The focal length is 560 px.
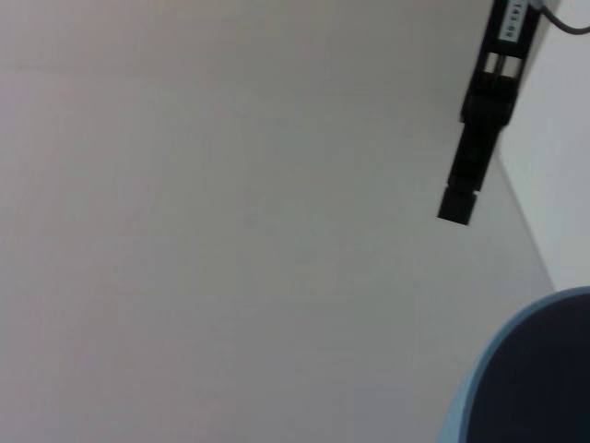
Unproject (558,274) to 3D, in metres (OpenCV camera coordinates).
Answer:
(0.277, 0.052, 0.584)

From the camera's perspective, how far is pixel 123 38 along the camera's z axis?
0.799 metres

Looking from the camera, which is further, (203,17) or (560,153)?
(203,17)

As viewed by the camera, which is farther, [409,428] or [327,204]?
[327,204]

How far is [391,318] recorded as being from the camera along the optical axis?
1.791 ft

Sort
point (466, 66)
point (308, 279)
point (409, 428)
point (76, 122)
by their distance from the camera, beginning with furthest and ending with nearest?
1. point (466, 66)
2. point (76, 122)
3. point (308, 279)
4. point (409, 428)

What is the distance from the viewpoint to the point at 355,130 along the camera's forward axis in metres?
0.736

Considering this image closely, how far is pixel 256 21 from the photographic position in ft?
2.805

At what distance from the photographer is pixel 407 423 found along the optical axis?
1.543ft

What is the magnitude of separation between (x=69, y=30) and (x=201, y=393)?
572 millimetres

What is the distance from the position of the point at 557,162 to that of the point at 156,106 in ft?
1.555

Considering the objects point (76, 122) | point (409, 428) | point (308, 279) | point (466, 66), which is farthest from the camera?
point (466, 66)

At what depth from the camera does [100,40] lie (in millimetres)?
789

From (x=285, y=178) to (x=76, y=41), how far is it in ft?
1.212

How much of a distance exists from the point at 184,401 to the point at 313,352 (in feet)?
0.398

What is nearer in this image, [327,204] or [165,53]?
[327,204]

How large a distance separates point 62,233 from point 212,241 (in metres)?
0.149

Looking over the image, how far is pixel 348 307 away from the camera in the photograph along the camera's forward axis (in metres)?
0.550

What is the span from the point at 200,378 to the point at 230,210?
0.198 m

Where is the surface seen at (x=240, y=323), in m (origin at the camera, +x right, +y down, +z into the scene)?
(-0.045, 0.093, 0.524)

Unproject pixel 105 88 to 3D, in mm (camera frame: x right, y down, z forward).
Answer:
(-235, -174, 726)

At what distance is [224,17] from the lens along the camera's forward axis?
2.811 ft

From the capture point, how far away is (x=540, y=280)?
605 millimetres
